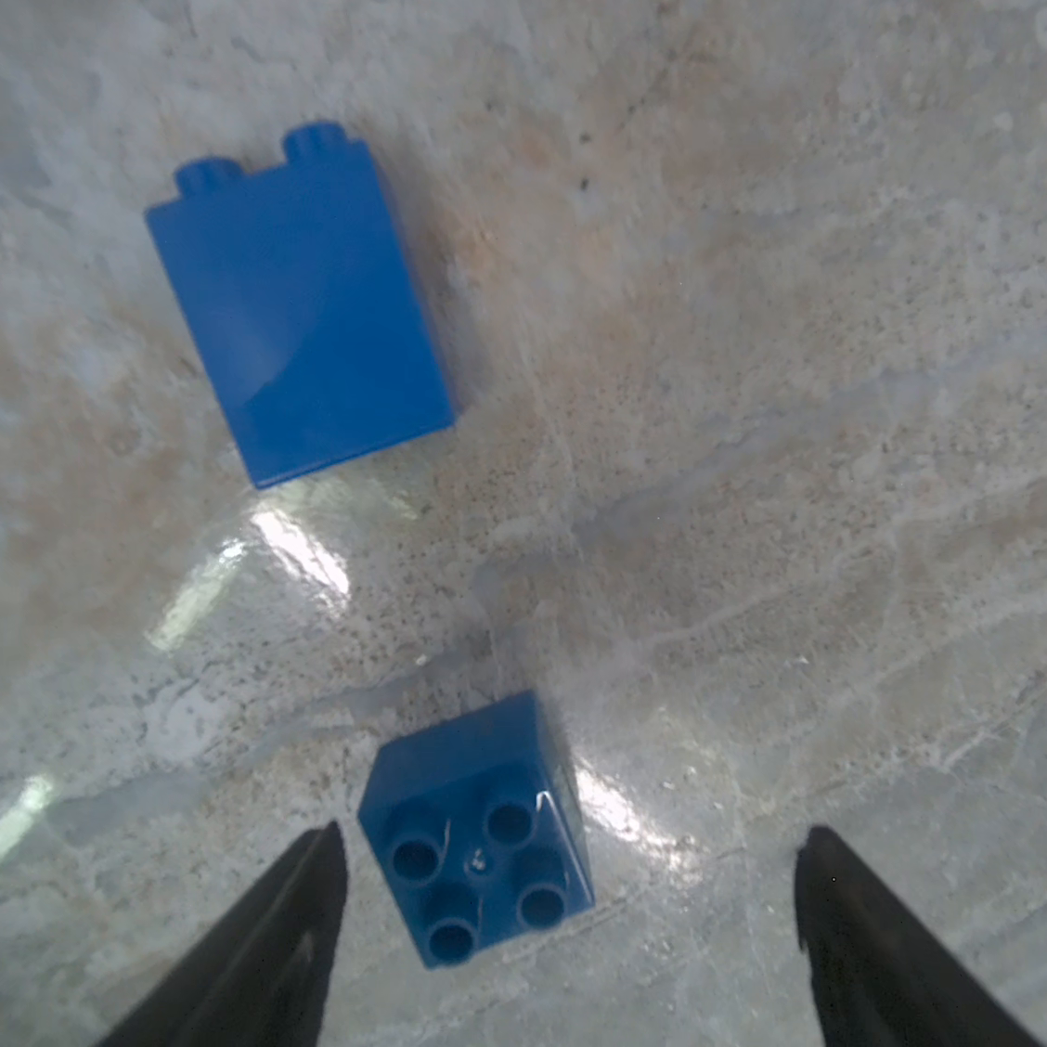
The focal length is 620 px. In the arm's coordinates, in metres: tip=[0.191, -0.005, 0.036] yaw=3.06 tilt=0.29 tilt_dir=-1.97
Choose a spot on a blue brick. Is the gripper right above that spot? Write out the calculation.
Blue brick: at (468, 808)
Where the gripper would land: (556, 815)
Error right in the image ≈ -0.014 m
Error up in the image ≈ 0.002 m
Image right, in the arm's axes = (cos(yaw), sin(yaw)) = (cos(3.06), sin(3.06)) = (-0.997, 0.082)
Image up, in the arm's axes = (-sin(yaw), cos(yaw)) = (-0.082, -0.997)
Move = error right × image right + error up × image up = -0.014 × (-0.997, 0.082) + 0.002 × (-0.082, -0.997) = (0.014, -0.003) m
Target = tip + move = (0.191, -0.005) + (0.014, -0.003) = (0.205, -0.008) m
Distance to move = √(0.014² + (-0.003)²) = 0.014 m
Lined up (within 0.02 m)? 0.014 < 0.02, so yes
